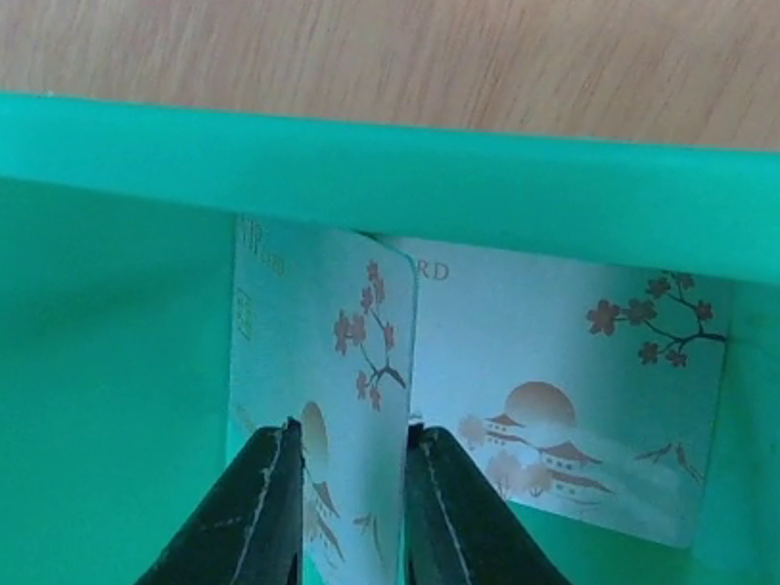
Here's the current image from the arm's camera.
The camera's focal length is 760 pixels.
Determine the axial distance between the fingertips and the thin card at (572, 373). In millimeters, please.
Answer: Roughly 38 millimeters.
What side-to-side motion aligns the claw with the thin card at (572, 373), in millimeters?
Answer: Roughly 39 millimeters right for the thin card at (572, 373).
